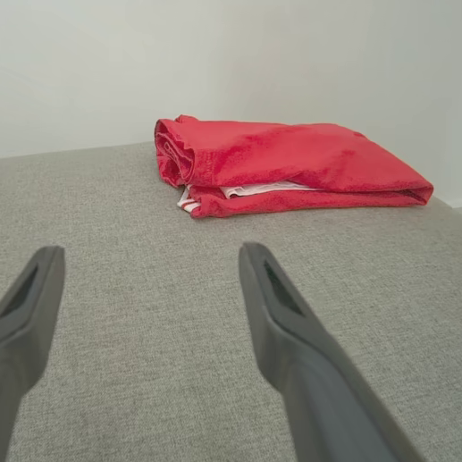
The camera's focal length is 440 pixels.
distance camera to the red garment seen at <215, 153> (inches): 13.0
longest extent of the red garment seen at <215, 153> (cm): 20.9
